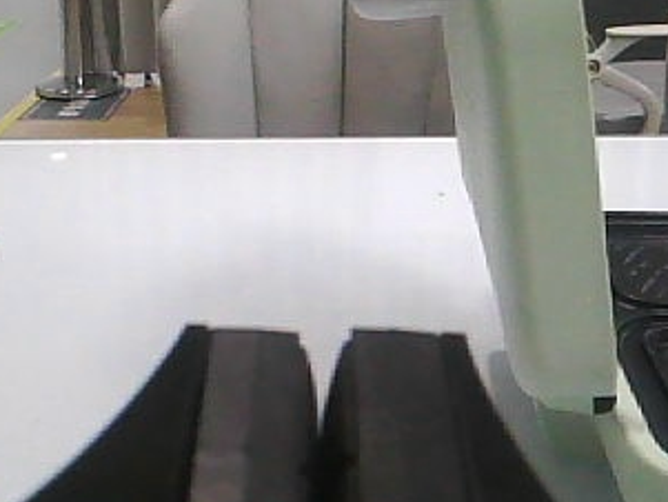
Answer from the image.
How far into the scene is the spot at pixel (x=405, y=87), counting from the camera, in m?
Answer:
1.46 metres
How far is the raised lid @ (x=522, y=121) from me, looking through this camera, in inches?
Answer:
12 inches
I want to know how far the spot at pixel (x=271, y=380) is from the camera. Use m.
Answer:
0.11 metres
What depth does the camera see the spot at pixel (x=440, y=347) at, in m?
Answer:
0.11 metres
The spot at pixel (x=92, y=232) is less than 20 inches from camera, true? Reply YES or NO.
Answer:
NO
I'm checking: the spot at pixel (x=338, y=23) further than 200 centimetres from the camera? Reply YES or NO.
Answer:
NO
